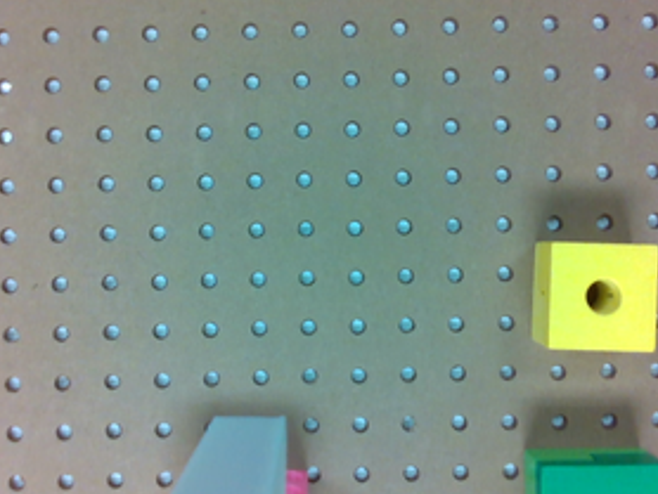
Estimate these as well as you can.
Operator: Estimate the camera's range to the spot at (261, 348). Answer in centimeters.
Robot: 37.2
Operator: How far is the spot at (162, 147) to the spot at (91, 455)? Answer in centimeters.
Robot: 16.2
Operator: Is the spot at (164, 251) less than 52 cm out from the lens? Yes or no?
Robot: Yes
